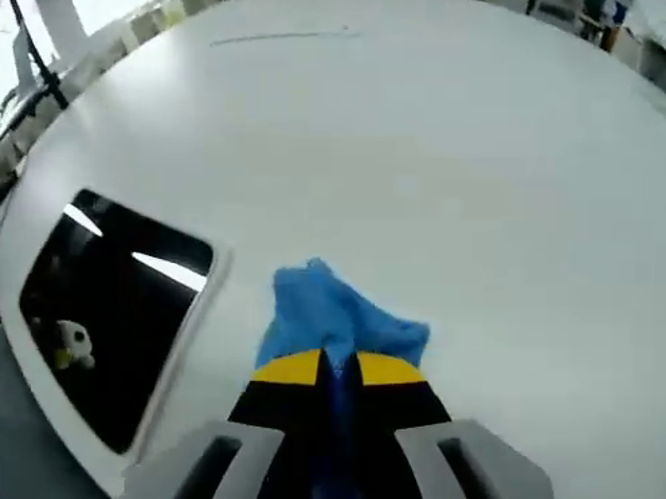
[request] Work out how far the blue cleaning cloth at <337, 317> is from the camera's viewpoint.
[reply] Approximately 11.9 cm.
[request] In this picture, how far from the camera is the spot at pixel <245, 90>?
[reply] Approximately 27.2 cm.
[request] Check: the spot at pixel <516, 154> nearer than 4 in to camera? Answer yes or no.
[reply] No.
